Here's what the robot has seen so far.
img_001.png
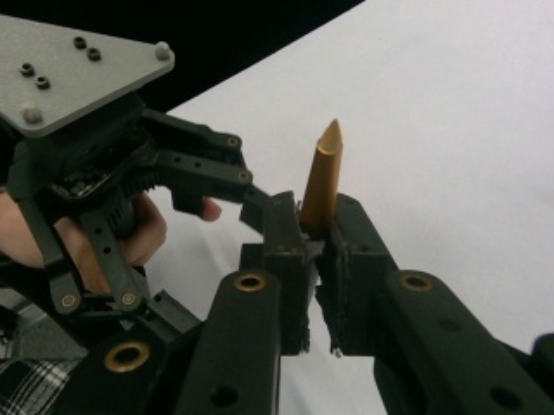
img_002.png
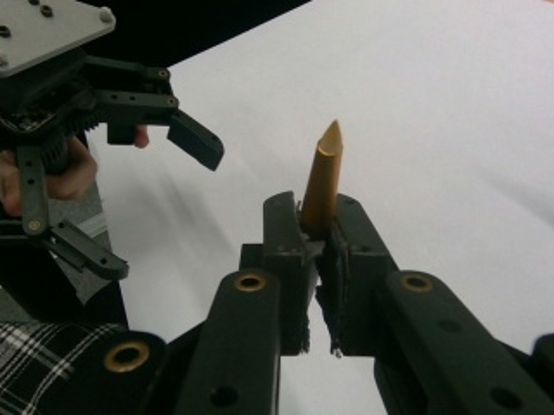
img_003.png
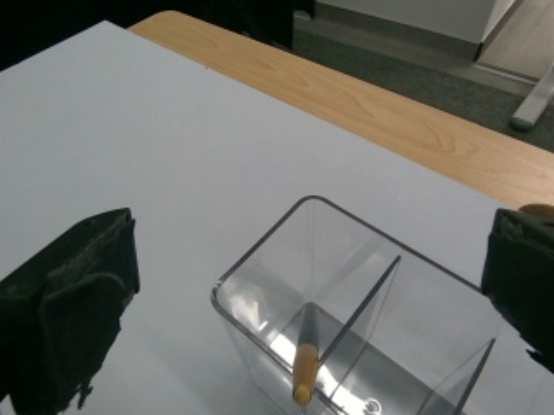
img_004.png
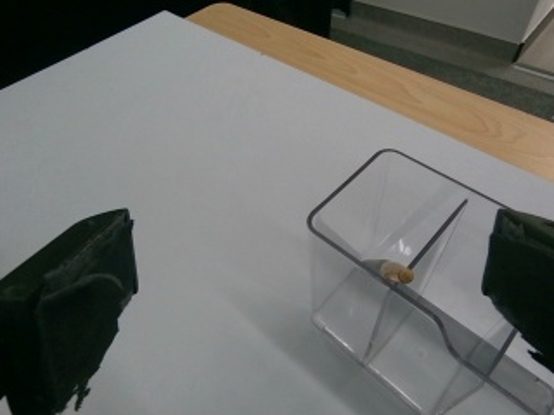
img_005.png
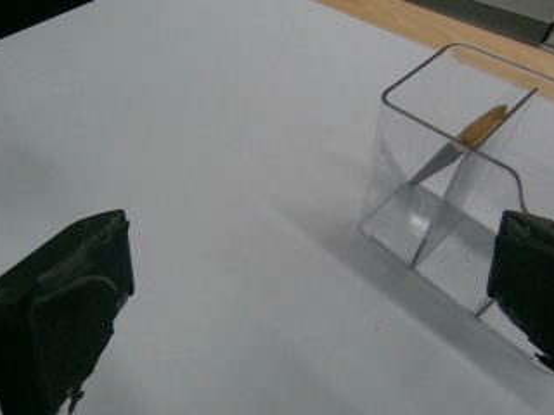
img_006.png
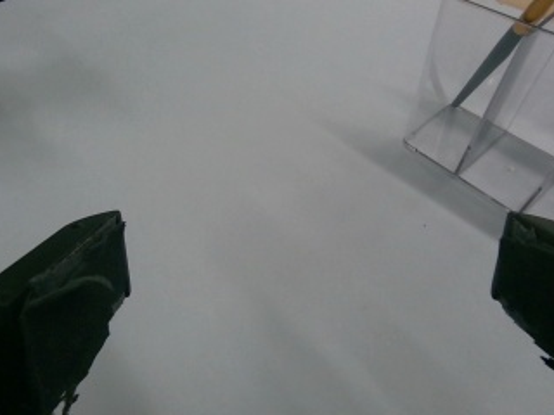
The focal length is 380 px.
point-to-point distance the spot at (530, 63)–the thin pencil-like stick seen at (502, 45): 1.4 centimeters.
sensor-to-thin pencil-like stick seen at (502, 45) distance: 16.6 centimeters.
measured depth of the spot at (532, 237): 7.6 centimeters.
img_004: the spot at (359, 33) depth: 173.6 centimeters.
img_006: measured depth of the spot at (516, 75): 17.0 centimeters.
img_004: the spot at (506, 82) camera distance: 142.7 centimeters.
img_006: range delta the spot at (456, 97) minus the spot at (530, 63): 4.0 centimeters.
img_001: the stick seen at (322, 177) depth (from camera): 8.8 centimeters.
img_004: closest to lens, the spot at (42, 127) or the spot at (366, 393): The spot at (366, 393).
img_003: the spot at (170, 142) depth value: 33.4 centimeters.
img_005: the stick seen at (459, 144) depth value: 14.1 centimeters.
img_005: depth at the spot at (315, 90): 32.9 centimeters.
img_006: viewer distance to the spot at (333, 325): 19.2 centimeters.
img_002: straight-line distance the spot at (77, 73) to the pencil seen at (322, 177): 18.6 centimeters.
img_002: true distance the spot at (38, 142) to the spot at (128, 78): 7.0 centimeters.
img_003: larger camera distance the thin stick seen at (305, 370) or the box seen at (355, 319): The box.
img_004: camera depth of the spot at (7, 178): 33.7 centimeters.
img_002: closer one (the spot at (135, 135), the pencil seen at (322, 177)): The pencil seen at (322, 177).
